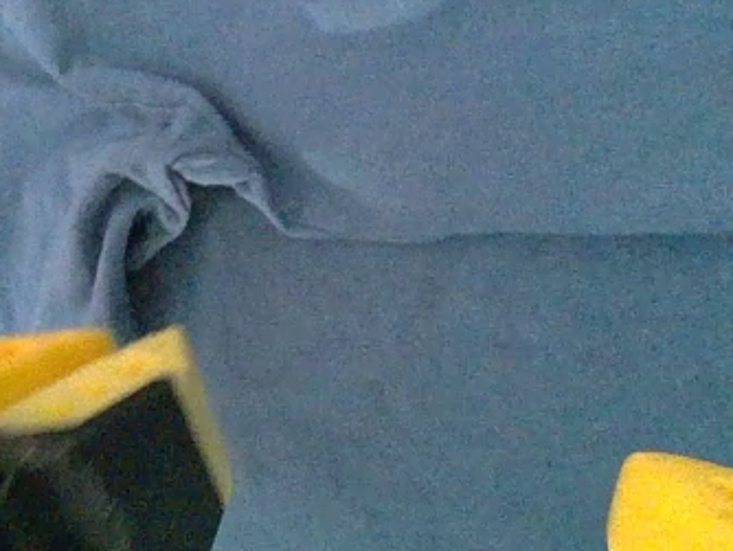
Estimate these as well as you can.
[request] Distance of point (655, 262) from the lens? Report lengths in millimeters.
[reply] From where the picture was taken, point (655, 262) is about 187mm away.
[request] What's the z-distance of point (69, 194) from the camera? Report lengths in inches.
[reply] From the viewpoint of this photo, point (69, 194) is 11in away.
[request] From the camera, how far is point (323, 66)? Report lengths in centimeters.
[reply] Point (323, 66) appears at a camera distance of 22cm.
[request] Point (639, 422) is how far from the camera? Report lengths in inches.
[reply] The distance from the camera to point (639, 422) is 8in.
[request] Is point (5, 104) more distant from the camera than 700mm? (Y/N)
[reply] N
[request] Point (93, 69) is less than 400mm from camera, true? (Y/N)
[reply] Y
